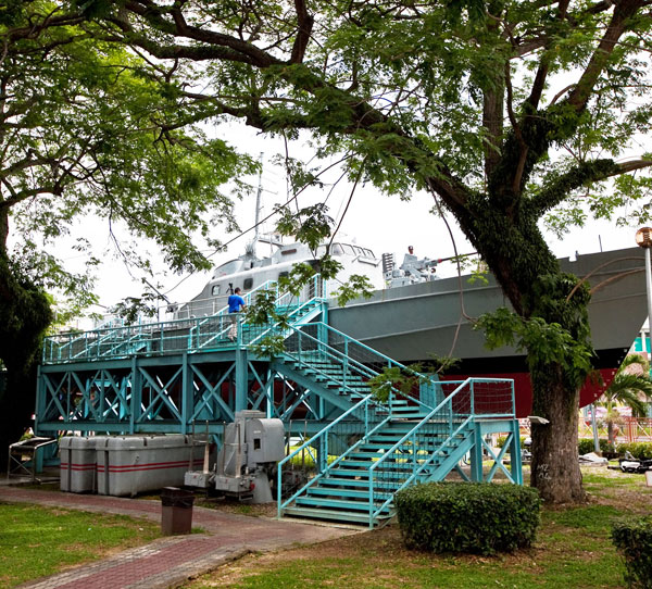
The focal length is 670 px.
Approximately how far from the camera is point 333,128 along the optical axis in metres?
8.21

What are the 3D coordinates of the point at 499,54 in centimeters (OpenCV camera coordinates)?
(215, -297, 828)

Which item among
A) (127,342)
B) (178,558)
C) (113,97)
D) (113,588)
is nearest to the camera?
(113,588)

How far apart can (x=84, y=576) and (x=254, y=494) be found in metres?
5.77

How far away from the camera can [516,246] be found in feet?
39.3

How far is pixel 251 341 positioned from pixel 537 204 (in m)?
6.62

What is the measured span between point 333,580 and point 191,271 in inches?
337

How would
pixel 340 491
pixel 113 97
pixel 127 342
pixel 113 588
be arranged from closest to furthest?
pixel 113 588, pixel 340 491, pixel 113 97, pixel 127 342

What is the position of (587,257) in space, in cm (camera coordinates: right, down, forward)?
(596, -85, 1523)

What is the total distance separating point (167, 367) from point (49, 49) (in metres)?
9.06

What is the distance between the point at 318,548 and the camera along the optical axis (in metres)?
8.49

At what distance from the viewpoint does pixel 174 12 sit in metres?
10.1

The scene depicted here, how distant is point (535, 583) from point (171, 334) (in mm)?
14181

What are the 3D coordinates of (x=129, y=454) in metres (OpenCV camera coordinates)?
(-4.10, 3.35, 13.97)

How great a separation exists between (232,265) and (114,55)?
10.4 m

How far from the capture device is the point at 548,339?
356 inches

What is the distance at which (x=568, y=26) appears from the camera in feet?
32.4

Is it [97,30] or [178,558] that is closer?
[178,558]

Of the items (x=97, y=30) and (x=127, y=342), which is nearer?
(x=97, y=30)

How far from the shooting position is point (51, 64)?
12070 mm

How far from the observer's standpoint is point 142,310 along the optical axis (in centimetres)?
1135

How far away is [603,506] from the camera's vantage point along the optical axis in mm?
11266

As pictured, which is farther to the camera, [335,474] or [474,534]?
[335,474]
